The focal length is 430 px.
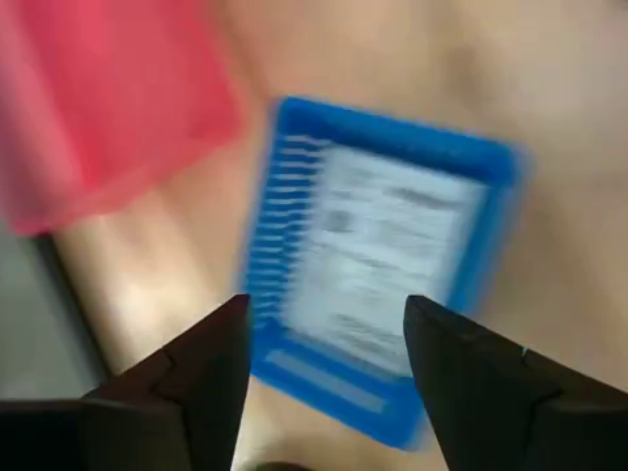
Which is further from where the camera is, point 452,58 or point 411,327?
point 452,58

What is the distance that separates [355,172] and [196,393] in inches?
6.76

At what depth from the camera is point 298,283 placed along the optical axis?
245 millimetres

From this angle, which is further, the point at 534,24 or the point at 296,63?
the point at 296,63

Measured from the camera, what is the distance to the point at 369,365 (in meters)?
0.23

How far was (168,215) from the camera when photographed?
0.32m

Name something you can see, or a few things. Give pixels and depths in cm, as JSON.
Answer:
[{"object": "small blue basket", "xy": [373, 267], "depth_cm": 22.3}]

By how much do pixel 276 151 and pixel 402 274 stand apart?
0.295 ft

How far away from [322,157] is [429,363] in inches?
6.03

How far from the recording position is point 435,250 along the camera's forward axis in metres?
0.21

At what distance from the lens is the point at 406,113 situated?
0.24 meters

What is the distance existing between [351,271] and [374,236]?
2.3cm

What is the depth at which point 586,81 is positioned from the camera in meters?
0.21

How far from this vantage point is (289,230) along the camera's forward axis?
24.0 cm

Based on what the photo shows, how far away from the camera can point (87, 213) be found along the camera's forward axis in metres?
0.32

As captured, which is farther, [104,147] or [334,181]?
[104,147]

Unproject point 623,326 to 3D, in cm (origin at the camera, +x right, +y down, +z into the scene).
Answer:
(15.3, 4.5, 21.6)

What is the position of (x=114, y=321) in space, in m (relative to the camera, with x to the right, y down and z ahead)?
(-0.171, 0.074, 0.353)
